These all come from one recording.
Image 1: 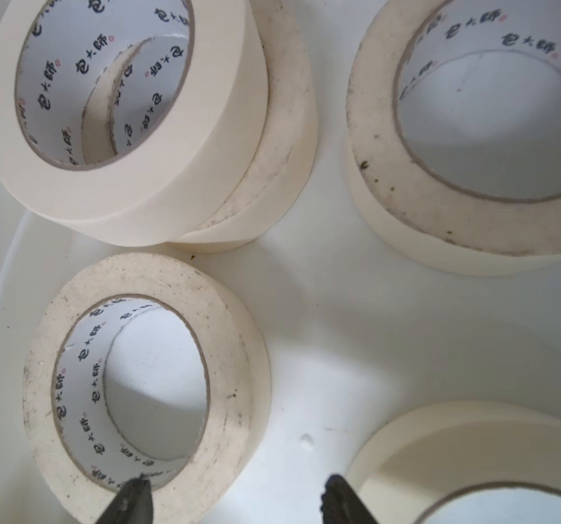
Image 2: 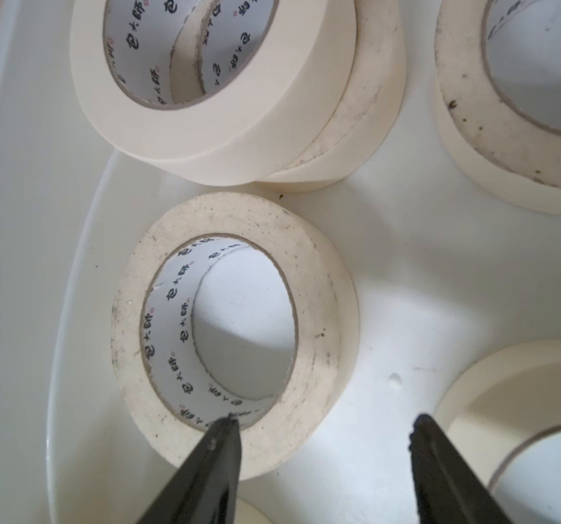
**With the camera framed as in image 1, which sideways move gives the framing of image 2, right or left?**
Left

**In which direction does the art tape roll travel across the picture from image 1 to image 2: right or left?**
Right

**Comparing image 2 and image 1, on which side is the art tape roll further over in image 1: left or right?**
Left

